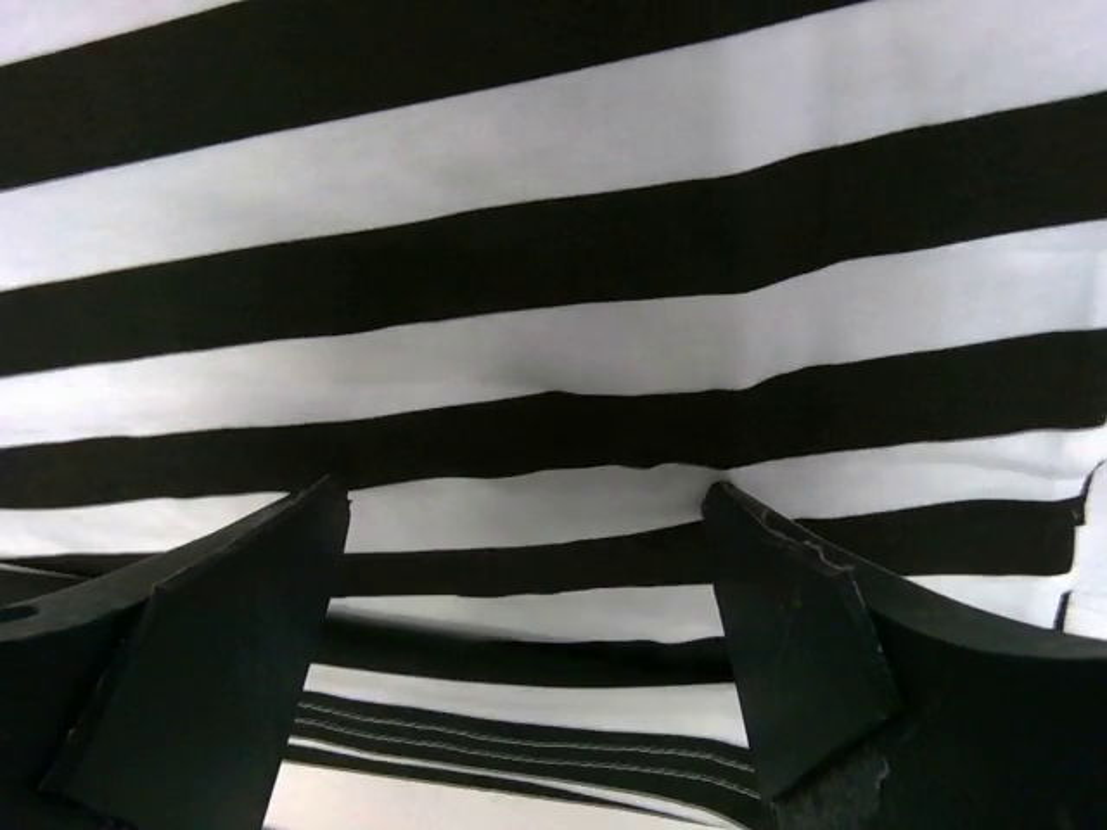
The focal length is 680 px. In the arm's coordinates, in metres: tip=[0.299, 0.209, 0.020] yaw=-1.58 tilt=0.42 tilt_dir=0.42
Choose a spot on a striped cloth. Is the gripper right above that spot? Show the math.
Striped cloth: pixel (528, 268)
Where the gripper would land: (533, 480)
Gap right in the image ≈ 0.001 m
Gap up in the image ≈ 0.050 m
Image right, in the arm's axes = (cos(yaw), sin(yaw)) = (cos(-1.58), sin(-1.58)) = (-0.009, -1.000)
Image up, in the arm's axes = (-sin(yaw), cos(yaw)) = (1.000, -0.009)
Move = gap right * image right + gap up * image up = 0.001 * (-0.009, -1.000) + 0.050 * (1.000, -0.009) = (0.050, -0.001) m
New position = tip + move = (0.299, 0.209) + (0.050, -0.001) = (0.349, 0.208) m
Length of the move = sqrt(0.050^2 + (-0.001)^2) = 0.050 m
Lined up (within 0.02 m)? 0.050 >= 0.02, so no
